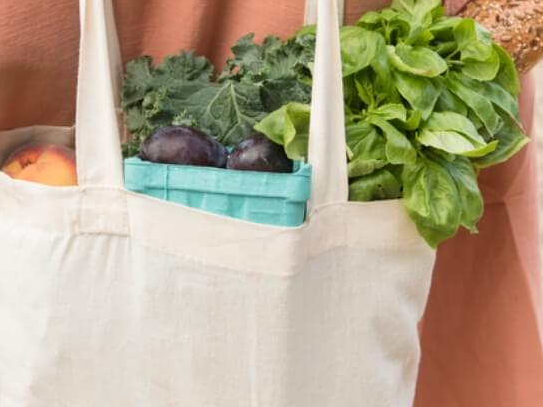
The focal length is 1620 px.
camera to the turquoise berry basket located at x=226, y=190 distance pls
Give it in cm. No need to be exact. ~116 cm
the depth at the spot at x=434, y=78 in cm? No need to be exact. ~120 cm
What's the range from the camera to the basil bunch in cm? No need to be exact. ~118 cm
Calculate the distance from the turquoise berry basket located at x=226, y=190 to the peach located at x=42, y=164. Give it in cm. No need to be exact. ~17 cm
Along the viewing direction, how far away is the peach in cm? No need to be exact. ~125 cm
